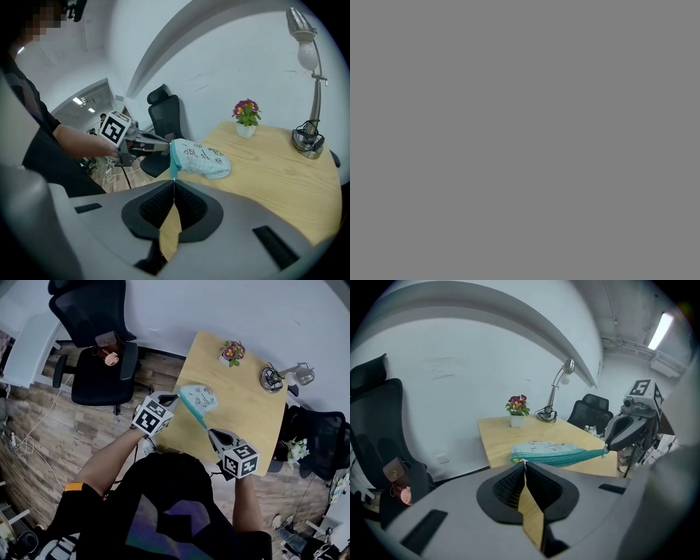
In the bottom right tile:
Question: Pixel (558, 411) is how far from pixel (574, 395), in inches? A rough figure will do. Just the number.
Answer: 22

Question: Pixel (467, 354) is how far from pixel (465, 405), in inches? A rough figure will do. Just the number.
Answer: 13

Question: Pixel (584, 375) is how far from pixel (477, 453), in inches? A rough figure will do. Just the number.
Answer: 90

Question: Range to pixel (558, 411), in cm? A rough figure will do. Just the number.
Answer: 124

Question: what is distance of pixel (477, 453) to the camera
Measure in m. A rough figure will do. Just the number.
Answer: 0.69

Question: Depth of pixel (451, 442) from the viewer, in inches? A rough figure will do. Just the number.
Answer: 20

